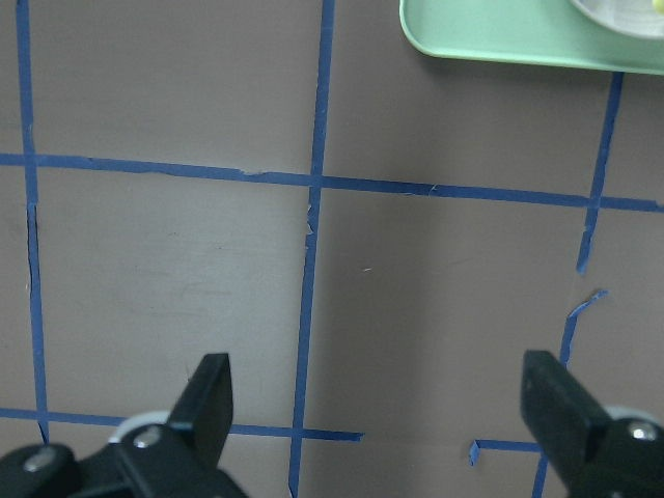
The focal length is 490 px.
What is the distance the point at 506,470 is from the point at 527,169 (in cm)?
28.6

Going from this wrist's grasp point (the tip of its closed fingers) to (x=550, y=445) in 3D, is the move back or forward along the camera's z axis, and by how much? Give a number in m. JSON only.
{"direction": "back", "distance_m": 0.035}

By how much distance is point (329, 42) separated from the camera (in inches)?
15.03

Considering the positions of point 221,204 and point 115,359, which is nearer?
point 221,204

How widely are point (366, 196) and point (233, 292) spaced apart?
14.1 centimetres

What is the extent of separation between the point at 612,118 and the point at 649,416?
0.28 metres

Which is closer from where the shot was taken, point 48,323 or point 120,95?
point 120,95

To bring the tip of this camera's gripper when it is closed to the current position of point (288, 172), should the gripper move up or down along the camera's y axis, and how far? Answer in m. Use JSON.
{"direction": "up", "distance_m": 0.100}

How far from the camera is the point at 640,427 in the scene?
0.324 feet

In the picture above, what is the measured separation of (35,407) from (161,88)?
31.2 cm

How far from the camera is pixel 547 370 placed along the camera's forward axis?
5.05 inches

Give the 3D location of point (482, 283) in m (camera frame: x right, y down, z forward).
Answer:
(0.125, 0.032, 0.426)

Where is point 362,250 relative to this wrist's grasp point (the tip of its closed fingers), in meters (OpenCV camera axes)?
(0.007, -0.036, 0.259)

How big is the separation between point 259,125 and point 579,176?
0.884 feet

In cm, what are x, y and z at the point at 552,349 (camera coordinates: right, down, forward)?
(19.2, 9.2, 44.0)

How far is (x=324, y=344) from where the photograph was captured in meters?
0.44

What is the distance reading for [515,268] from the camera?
423 mm

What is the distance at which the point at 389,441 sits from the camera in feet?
1.50

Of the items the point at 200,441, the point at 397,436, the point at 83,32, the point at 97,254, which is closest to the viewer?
the point at 200,441

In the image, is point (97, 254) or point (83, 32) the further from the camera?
point (97, 254)

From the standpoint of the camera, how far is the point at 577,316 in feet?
1.42

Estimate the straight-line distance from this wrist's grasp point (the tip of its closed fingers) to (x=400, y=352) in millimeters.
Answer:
288

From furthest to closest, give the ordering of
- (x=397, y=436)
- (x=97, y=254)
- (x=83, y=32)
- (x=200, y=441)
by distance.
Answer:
(x=397, y=436), (x=97, y=254), (x=83, y=32), (x=200, y=441)

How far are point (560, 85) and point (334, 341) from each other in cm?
28.6

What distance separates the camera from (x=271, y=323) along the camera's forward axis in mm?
430

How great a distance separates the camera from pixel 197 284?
0.42 m

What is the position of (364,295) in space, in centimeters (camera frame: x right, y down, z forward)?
(2.1, 4.2, 42.6)
